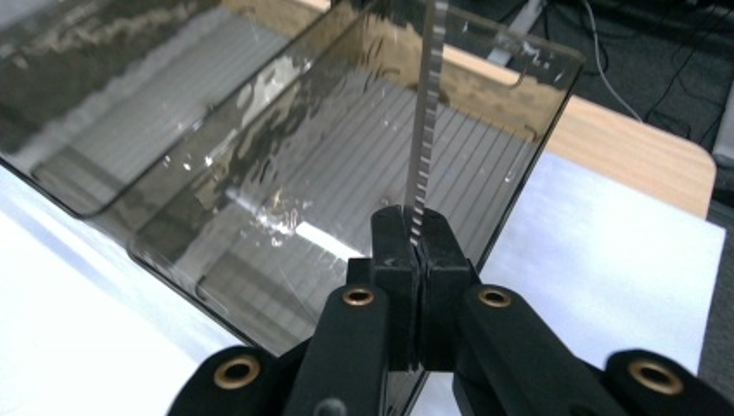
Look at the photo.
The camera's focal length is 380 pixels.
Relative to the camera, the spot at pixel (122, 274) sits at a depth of 254 millimeters.
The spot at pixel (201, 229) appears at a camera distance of 248 millimeters.
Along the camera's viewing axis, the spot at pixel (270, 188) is 280 millimeters out.
